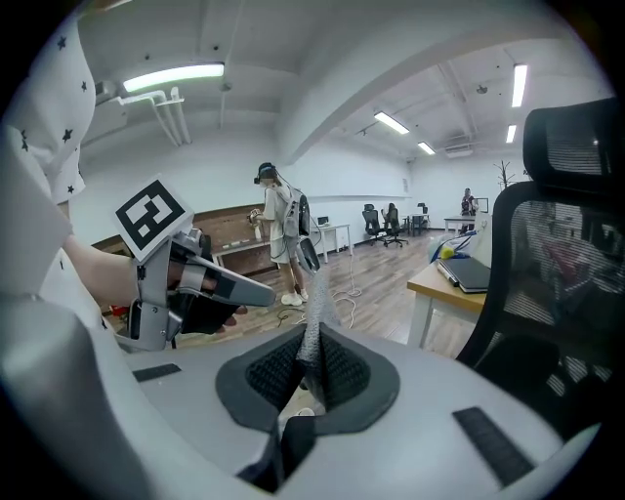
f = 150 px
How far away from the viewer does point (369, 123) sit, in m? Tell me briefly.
The z-distance from the camera to point (369, 123) is 2.67 m.

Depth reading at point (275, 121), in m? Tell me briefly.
Along the camera's viewing axis, point (275, 121) is 2.34 m out.

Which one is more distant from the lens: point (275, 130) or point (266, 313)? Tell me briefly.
Of the two, point (275, 130) and point (266, 313), the farther is point (275, 130).

